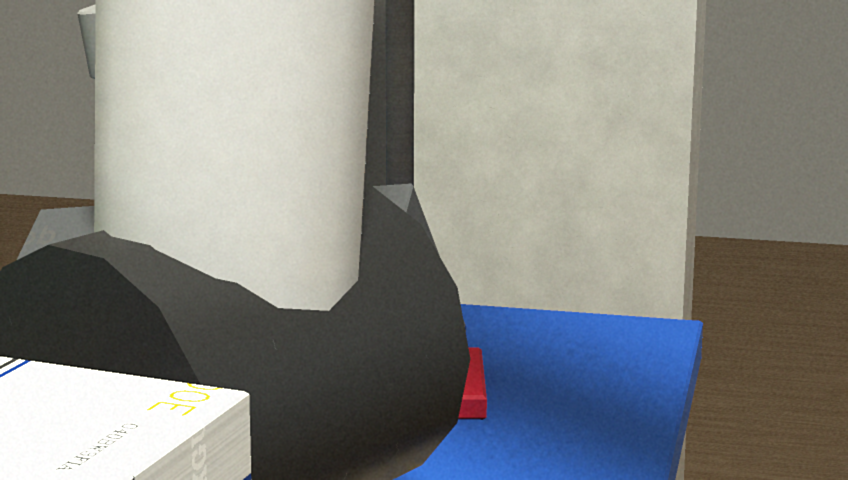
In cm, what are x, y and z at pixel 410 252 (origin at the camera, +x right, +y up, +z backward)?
(-0.4, -0.4, -52.9)

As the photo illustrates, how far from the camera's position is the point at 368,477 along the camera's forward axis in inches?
20.68

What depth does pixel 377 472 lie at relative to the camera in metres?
0.528

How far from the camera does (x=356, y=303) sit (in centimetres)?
50.3

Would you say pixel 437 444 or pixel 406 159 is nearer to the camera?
pixel 437 444

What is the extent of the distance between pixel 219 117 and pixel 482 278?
1.534m

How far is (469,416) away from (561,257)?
100.6 cm

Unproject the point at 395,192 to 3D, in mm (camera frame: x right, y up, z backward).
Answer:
(-12, 20, -702)

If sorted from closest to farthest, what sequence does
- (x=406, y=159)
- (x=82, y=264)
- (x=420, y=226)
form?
(x=82, y=264), (x=420, y=226), (x=406, y=159)

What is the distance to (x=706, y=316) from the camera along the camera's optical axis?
4225mm

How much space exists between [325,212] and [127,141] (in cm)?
5.9

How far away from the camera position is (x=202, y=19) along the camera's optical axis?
453 millimetres

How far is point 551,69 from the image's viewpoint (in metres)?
1.906

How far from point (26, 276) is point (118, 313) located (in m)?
0.039

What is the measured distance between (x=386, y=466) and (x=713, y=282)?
159.68 inches

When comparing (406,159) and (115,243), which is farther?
(406,159)

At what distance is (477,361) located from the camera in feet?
3.344

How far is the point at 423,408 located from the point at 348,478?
0.111ft

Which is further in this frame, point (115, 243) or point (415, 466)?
point (415, 466)

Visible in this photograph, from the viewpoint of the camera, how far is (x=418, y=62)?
193.8 cm

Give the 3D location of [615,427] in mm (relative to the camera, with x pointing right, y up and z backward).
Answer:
(107, -105, -957)

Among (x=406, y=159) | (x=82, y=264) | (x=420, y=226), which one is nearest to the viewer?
(x=82, y=264)

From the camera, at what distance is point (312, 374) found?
48.3 cm
